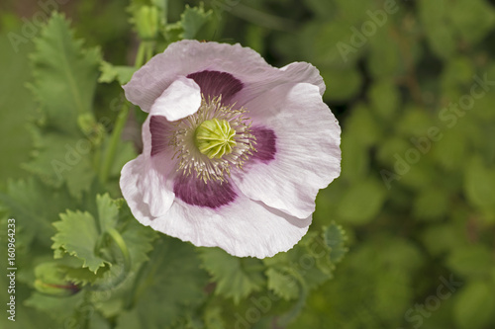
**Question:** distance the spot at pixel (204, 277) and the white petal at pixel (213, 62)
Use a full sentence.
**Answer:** In the real scene, the spot at pixel (204, 277) and the white petal at pixel (213, 62) are separated by 12.7 cm, point to point.

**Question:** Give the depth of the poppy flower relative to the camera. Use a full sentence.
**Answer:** From the lens, the poppy flower is about 38.0 cm away.

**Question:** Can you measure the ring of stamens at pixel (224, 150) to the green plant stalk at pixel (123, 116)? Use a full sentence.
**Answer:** The Euclidean distance from the ring of stamens at pixel (224, 150) to the green plant stalk at pixel (123, 116) measures 7.0 cm.

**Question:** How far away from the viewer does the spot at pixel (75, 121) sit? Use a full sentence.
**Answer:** In this image, the depth of the spot at pixel (75, 121) is roughly 46.5 cm.

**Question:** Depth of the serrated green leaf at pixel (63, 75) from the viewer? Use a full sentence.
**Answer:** The distance between the lens and the serrated green leaf at pixel (63, 75) is 45.5 cm.

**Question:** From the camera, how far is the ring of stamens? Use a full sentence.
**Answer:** Looking through the camera, the ring of stamens is about 36.6 cm away.

